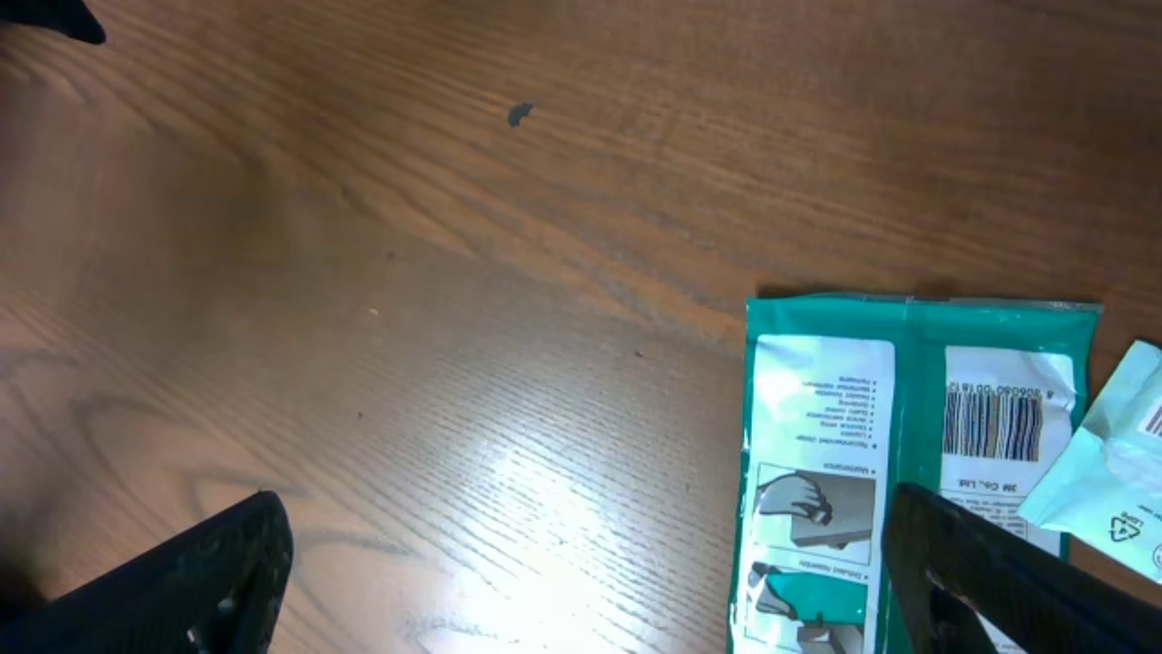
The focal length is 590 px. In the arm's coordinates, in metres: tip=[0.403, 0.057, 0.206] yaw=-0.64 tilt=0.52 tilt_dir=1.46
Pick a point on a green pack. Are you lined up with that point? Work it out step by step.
Green pack: at (921, 391)
Spot straight below the gripper: (695, 399)
Error right in the picture ≈ 0.099 m
Error up in the picture ≈ 0.009 m
Picture right, in the arm's axes = (cos(yaw), sin(yaw)) = (cos(-0.64), sin(-0.64)) = (0.802, -0.597)
Picture up, in the arm's axes = (-sin(yaw), cos(yaw)) = (0.597, 0.802)
Move = error right · picture right + error up · picture up = 0.099 · (0.802, -0.597) + 0.009 · (0.597, 0.802) = (0.085, -0.052) m
New position = tip + move = (0.403, 0.057) + (0.085, -0.052) = (0.488, 0.005) m
Distance to move = √(0.085² + (-0.052)²) = 0.100 m
Lined up (within 0.02 m)? 0.100 ≥ 0.02, so no
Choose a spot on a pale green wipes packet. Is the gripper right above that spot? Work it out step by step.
Pale green wipes packet: at (1095, 500)
Spot straight below the gripper: (695, 399)
Error right in the picture ≈ 0.160 m
Error up in the picture ≈ -0.032 m
Picture right, in the arm's axes = (cos(yaw), sin(yaw)) = (cos(-0.64), sin(-0.64)) = (0.802, -0.597)
Picture up, in the arm's axes = (-sin(yaw), cos(yaw)) = (0.597, 0.802)
Move = error right · picture right + error up · picture up = 0.160 · (0.802, -0.597) + (-0.032) · (0.597, 0.802) = (0.109, -0.121) m
New position = tip + move = (0.403, 0.057) + (0.109, -0.121) = (0.512, -0.064) m
Distance to move = √(0.109² + (-0.121)²) = 0.163 m
Lined up (within 0.02 m)? 0.163 ≥ 0.02, so no
